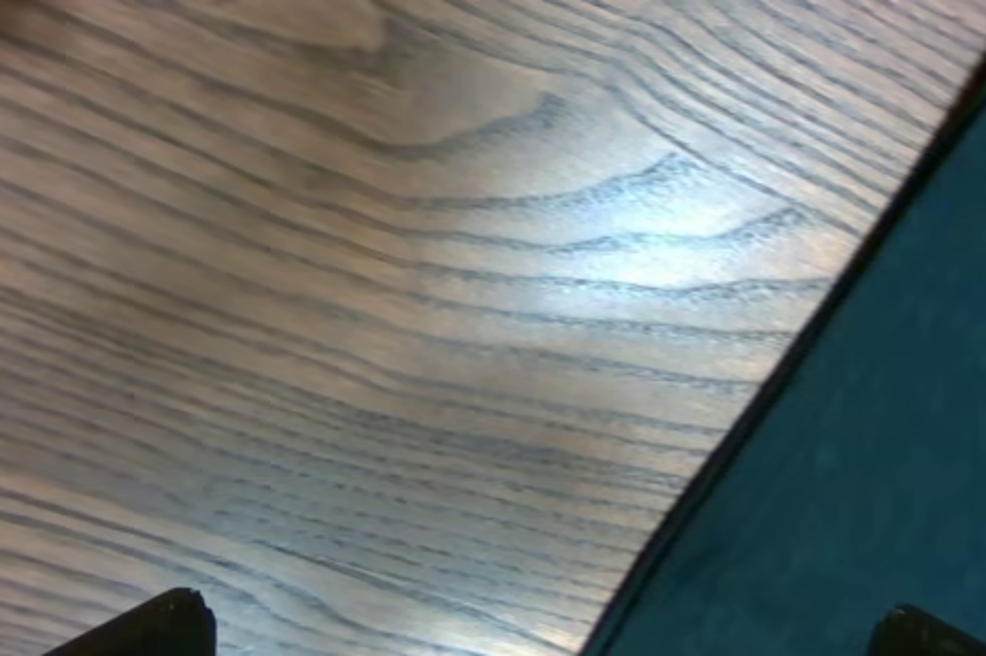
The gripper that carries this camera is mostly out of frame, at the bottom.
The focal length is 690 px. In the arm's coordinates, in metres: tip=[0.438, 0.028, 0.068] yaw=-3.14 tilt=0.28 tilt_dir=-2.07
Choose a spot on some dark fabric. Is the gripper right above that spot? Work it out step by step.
Dark fabric: pixel (976, 476)
Spot straight below the gripper: (501, 458)
Gap right in the picture ≈ 0.129 m
Gap up in the picture ≈ -0.010 m
Picture right, in the arm's axes = (cos(yaw), sin(yaw)) = (cos(-3.14), sin(-3.14)) = (-1.000, -0.002)
Picture up, in the arm's axes = (-sin(yaw), cos(yaw)) = (0.002, -1.000)
Move = gap right × picture right + gap up × picture up = 0.129 × (-1.000, -0.002) + (-0.010) × (0.002, -1.000) = (-0.129, 0.010) m
New position = tip + move = (0.438, 0.028) + (-0.129, 0.010) = (0.309, 0.038) m
Length of the move = √((-0.129)² + 0.010²) = 0.129 m
Lined up (within 0.02 m)? 0.129 ≥ 0.02, so no
